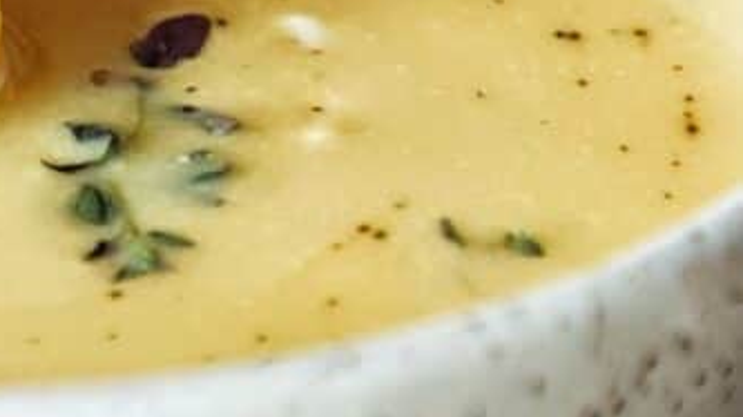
1. How wide is the thyme sprig at (130,143), so I know how far to open the claw in mm? No need to be exact.
17 mm
2. How far is the thyme sprig at (130,143) from where the picture was taken?
1. 497 mm
2. 323 mm
3. 765 mm
1
